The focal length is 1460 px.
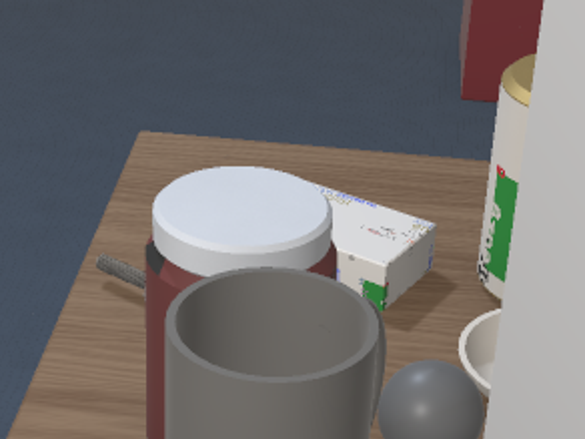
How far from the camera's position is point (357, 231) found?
27.45 inches

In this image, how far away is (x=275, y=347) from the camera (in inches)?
19.98

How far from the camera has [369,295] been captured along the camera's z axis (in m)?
0.68

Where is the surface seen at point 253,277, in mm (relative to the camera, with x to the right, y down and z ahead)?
(-13, 20, 493)

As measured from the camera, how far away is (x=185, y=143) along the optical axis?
2.730 ft

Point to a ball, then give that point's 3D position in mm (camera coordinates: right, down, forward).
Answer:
(431, 413), at (54, 75, 557)

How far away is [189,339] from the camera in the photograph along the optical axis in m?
0.49

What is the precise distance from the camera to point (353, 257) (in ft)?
2.23

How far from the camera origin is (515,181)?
2.163 feet

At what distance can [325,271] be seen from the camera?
0.53 meters
